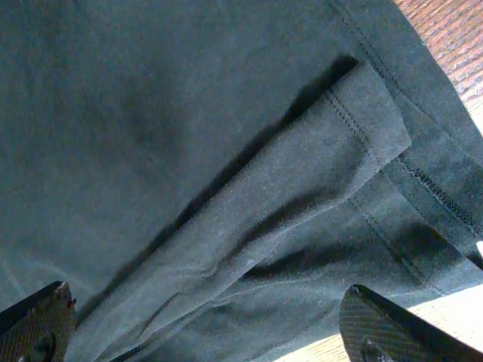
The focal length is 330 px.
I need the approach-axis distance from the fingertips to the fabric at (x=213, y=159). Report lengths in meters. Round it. 0.13 m in the pointing direction.
